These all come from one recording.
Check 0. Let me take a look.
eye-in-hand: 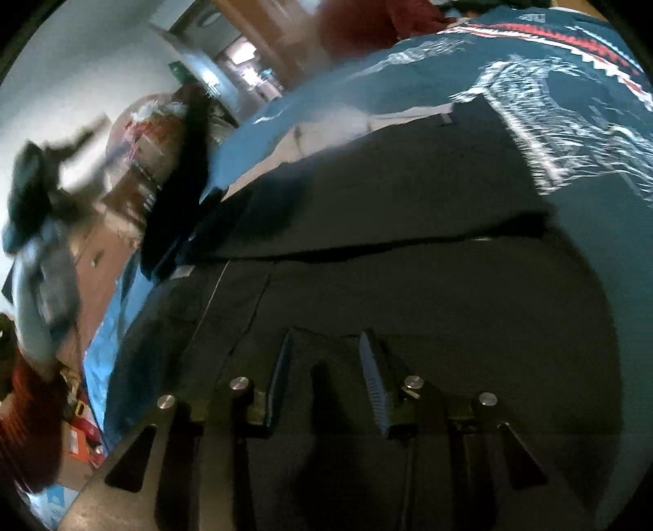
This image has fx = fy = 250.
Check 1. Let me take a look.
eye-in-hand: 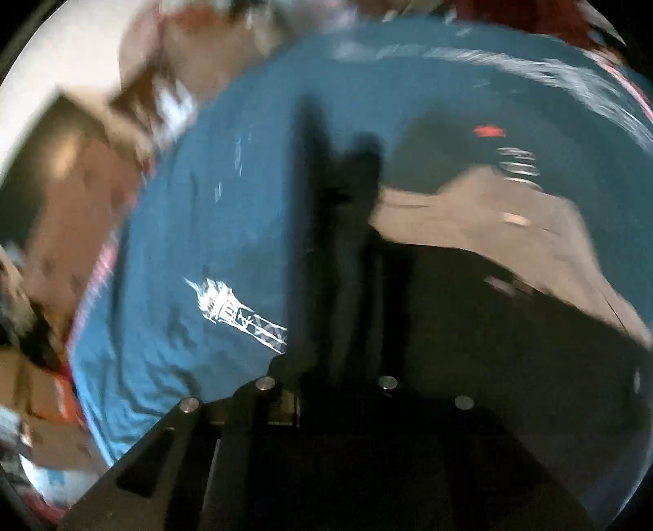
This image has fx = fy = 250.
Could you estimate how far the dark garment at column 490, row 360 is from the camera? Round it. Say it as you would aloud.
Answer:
Sixteen centimetres
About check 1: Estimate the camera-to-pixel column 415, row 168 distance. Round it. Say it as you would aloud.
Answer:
Twenty-four centimetres
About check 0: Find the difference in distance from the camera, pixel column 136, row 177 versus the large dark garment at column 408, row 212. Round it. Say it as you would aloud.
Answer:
One hundred twenty-eight centimetres
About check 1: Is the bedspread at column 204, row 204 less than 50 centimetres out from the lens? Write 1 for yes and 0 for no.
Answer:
1
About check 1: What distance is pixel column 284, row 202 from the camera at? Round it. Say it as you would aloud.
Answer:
Twenty-nine centimetres
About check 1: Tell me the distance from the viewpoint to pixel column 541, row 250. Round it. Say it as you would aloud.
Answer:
Seventeen centimetres
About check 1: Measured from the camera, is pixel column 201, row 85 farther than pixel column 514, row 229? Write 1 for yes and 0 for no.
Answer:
1
